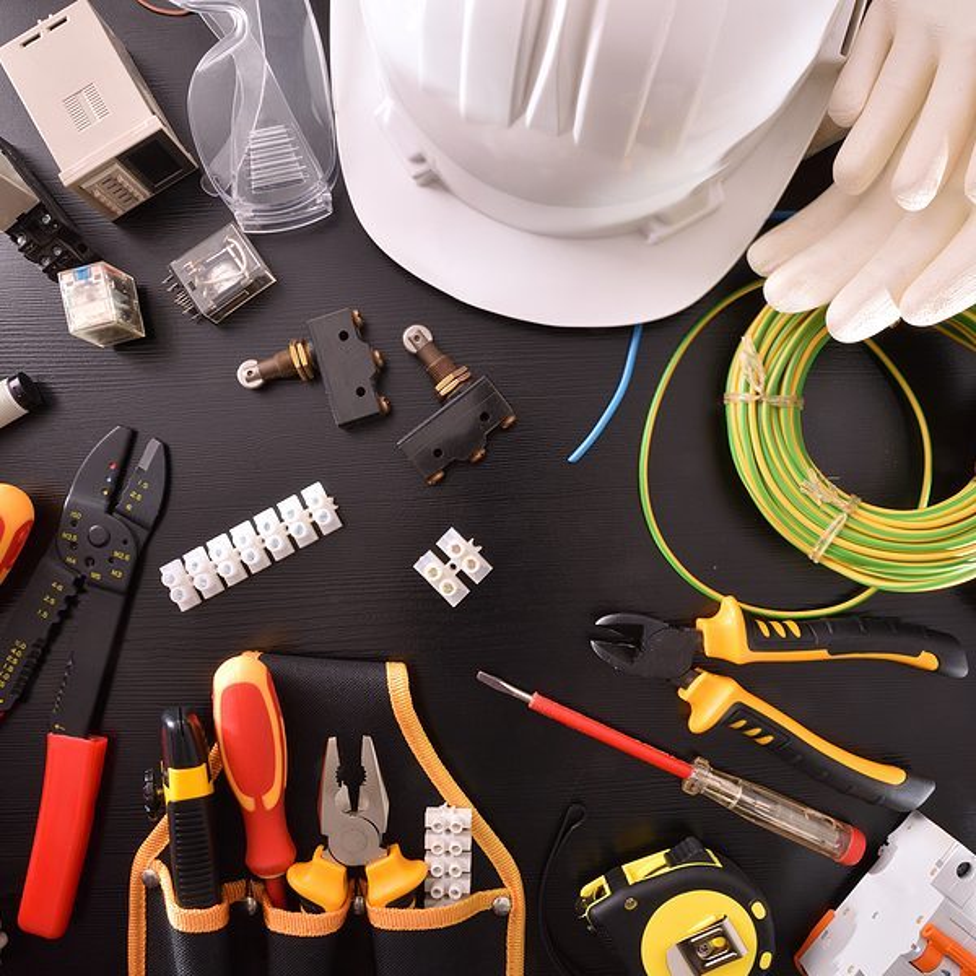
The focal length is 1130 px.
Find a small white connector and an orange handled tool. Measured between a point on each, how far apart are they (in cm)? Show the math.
Small white connector: at (251, 547), depth ≈ 49.8 cm
Orange handled tool: at (256, 763), depth ≈ 48.2 cm
Difference in the image plane ≈ 9.2 cm
Depth difference = 49.8 - 48.2 = 1.6 cm
Distance = √(difference in the image plane² + depth difference²) = √(9.2² + 1.6²) = 9.3 cm
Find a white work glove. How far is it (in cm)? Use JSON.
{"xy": [874, 257], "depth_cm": 43.8}
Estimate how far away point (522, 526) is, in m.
0.502
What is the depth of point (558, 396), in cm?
50.0
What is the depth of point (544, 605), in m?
0.503
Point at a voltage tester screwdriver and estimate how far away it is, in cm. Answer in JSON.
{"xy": [710, 783], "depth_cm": 49.3}
